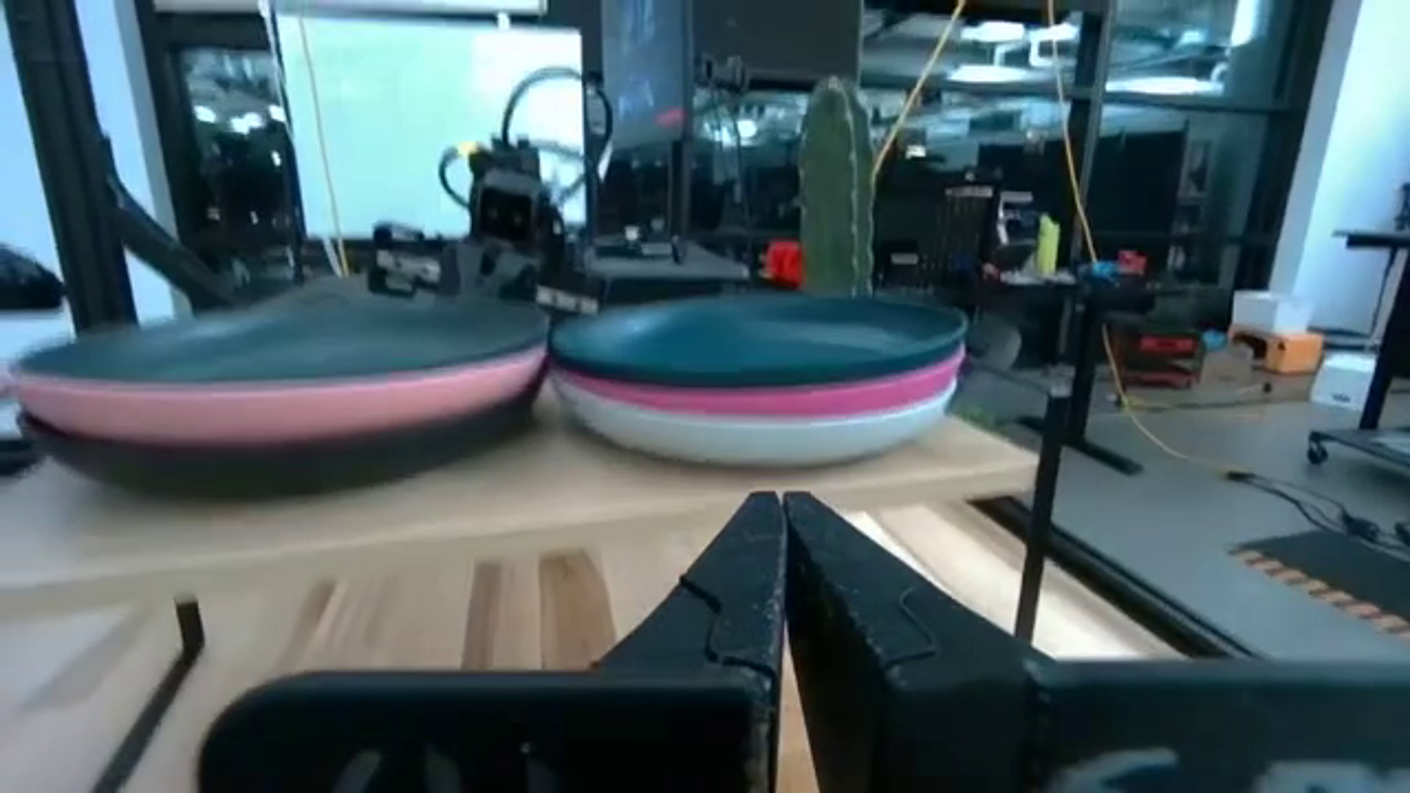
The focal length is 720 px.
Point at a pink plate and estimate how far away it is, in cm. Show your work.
Position in the image: (877, 395)
Edges: (606, 398), (955, 379)
Apparent span = √((955 - 606)² + (398 - 379)²) = 350 px
True span ≈ 14.4 cm
Depth = focal length · true span / apparent span = 720 · 14.4 / 350 = 29.6 cm
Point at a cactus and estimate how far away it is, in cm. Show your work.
Position in the image: (833, 161)
Edges: (800, 186), (871, 186)
Apparent span = 871 - 800 = 71 px
True span ≈ 6.3 cm
Depth = focal length · true span / apparent span = 720 · 6.3 / 71 = 63.9 cm
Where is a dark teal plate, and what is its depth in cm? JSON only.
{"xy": [736, 340], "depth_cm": 40.1}
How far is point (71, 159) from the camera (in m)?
0.577
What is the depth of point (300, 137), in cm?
277.7
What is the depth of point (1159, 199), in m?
4.369
